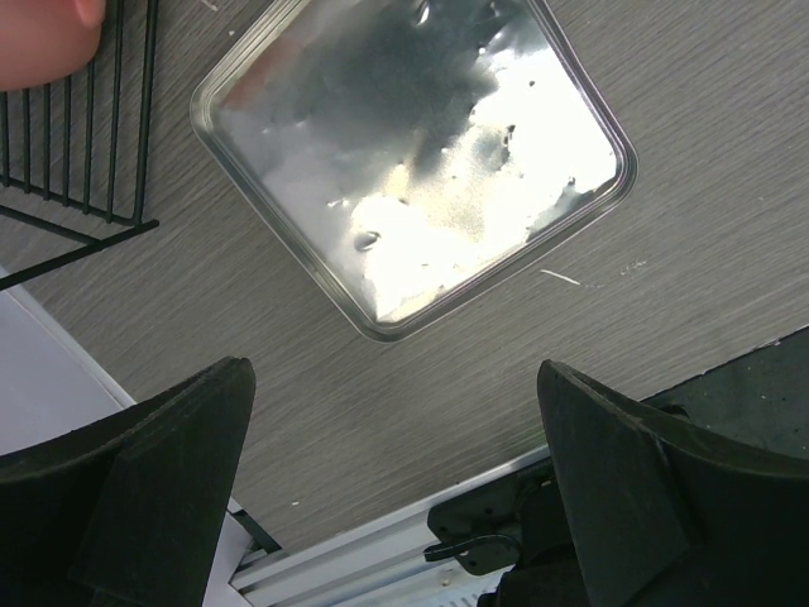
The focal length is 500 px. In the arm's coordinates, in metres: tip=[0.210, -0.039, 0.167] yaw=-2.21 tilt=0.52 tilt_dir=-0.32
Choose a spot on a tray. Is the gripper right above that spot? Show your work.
Tray: at (420, 144)
Where the gripper would land: (443, 239)
Gap right in the picture ≈ -0.014 m
Gap up in the picture ≈ 0.053 m
Picture right, in the arm's axes = (cos(yaw), sin(yaw)) = (cos(-2.21), sin(-2.21)) = (-0.597, -0.803)
Picture up, in the arm's axes = (-sin(yaw), cos(yaw)) = (0.803, -0.597)
Move = gap right · picture right + gap up · picture up = -0.014 · (-0.597, -0.803) + 0.053 · (0.803, -0.597) = (0.051, -0.020) m
Target = tip + move = (0.210, -0.039) + (0.051, -0.020) = (0.261, -0.059) m
Length of the move = √(0.051² + (-0.020)²) = 0.055 m
Lined up (within 0.02 m)? 0.055 ≥ 0.02, so no
